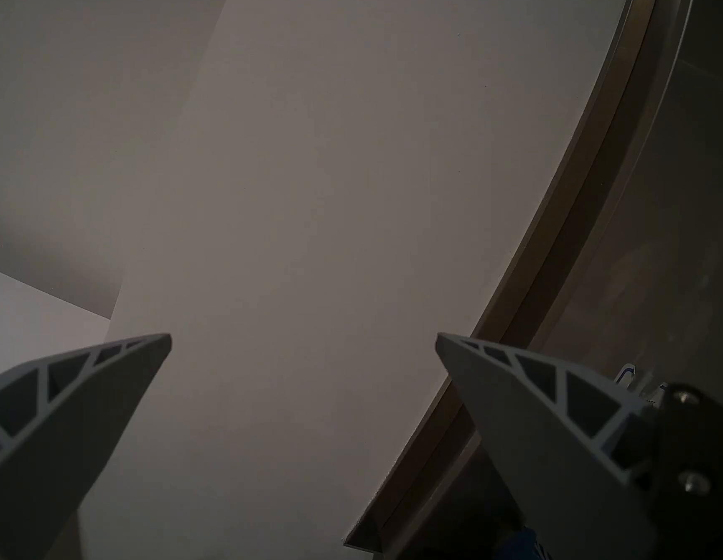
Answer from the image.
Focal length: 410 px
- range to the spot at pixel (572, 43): 29.0 centimeters
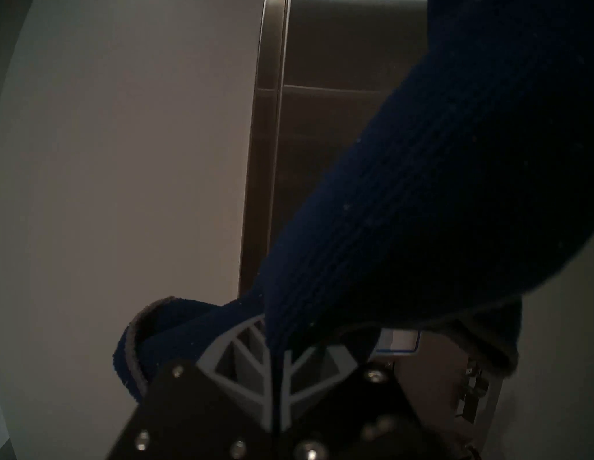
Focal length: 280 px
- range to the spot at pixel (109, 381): 25.0 centimeters
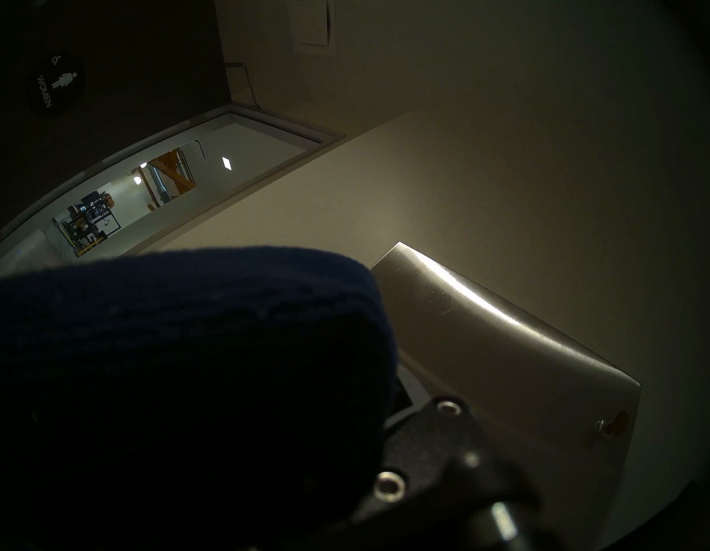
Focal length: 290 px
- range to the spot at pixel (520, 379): 23.3 centimeters
